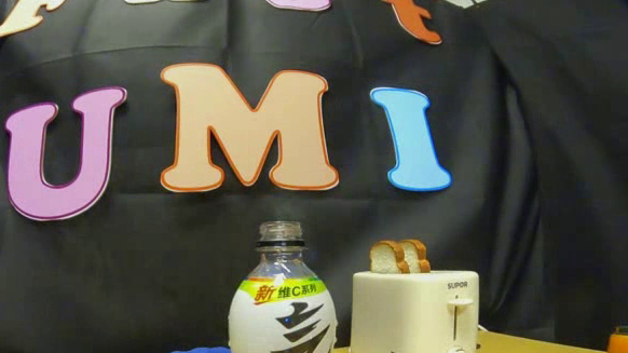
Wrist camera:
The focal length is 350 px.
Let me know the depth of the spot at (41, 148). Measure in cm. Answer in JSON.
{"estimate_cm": 53.5}
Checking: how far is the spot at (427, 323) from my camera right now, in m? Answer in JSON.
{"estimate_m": 0.360}
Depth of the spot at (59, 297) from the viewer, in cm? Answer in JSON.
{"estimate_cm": 46.2}
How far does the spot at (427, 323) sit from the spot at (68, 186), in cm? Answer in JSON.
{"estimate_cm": 64.7}
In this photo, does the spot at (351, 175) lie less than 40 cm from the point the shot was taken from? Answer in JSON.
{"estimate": false}
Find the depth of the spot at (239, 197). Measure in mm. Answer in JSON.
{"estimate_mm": 635}
